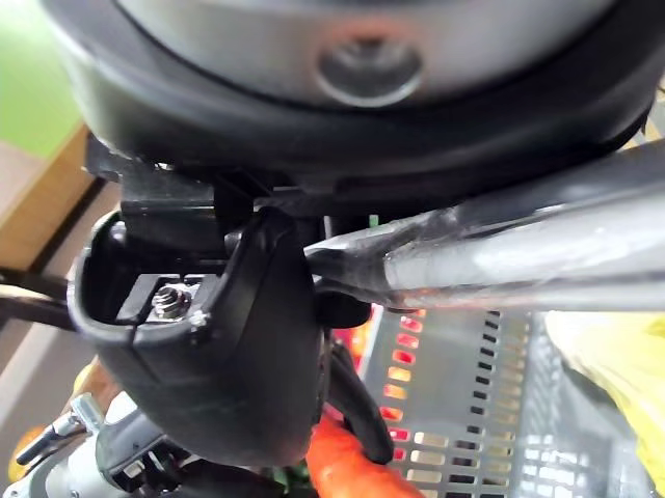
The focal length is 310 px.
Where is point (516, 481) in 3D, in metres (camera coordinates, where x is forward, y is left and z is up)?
(0.273, -0.156, -0.201)

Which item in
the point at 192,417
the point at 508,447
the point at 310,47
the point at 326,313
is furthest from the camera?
the point at 508,447

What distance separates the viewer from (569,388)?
0.27 m

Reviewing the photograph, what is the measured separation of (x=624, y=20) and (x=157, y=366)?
8.9cm

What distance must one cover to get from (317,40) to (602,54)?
0.04m

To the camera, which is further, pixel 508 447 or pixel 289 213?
pixel 508 447

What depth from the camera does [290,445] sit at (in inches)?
3.22

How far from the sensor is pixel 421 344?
258 millimetres

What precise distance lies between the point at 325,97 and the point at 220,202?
0.03m

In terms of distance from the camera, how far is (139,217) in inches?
2.40

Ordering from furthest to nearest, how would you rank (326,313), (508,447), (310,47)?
1. (508,447)
2. (326,313)
3. (310,47)

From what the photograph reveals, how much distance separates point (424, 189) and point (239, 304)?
0.04 metres

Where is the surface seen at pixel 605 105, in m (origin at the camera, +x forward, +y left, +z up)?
(0.047, -0.040, 0.022)

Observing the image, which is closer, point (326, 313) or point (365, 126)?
point (365, 126)

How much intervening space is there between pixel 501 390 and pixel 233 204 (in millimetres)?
314

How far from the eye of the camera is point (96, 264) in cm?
6.3

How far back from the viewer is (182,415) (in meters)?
0.06

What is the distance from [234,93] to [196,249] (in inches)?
1.26

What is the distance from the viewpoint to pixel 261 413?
70 millimetres

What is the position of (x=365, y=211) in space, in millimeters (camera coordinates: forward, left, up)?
(73, -6, 10)

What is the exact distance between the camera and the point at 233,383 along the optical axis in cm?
6.1

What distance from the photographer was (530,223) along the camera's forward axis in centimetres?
6.4

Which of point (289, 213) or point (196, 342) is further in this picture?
point (289, 213)
